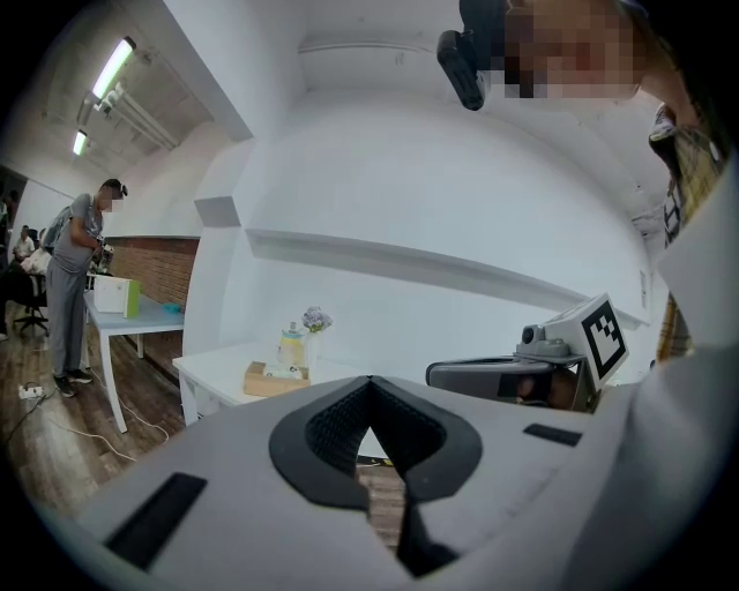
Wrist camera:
Question: At what distance from the camera does point (312, 218) appear, in cm?
Answer: 92.5 centimetres.

Question: Of the two, point (247, 169) and the holder seen at (270, 382), which is closest to the camera?
Answer: The holder seen at (270, 382).

Question: what depth is point (438, 286) at
Report lengths in cm.
Answer: 103.2 centimetres.

Question: How far back from the lens is point (296, 137), in cm?
Answer: 100.3 centimetres.

Question: Tell me how far into the scene point (440, 324) sits, measured from the camera. Report lengths in cm.
Answer: 101.2 centimetres.

Question: how far away is point (296, 137) from the holder seen at (270, 382)
Report lengths in cm.
Answer: 158.4 centimetres.

Question: How far back from the lens is point (469, 154), in cm?
Answer: 95.3 centimetres.

Question: How far away from the viewer does point (410, 154) sit, in cm?
Answer: 95.8 centimetres.

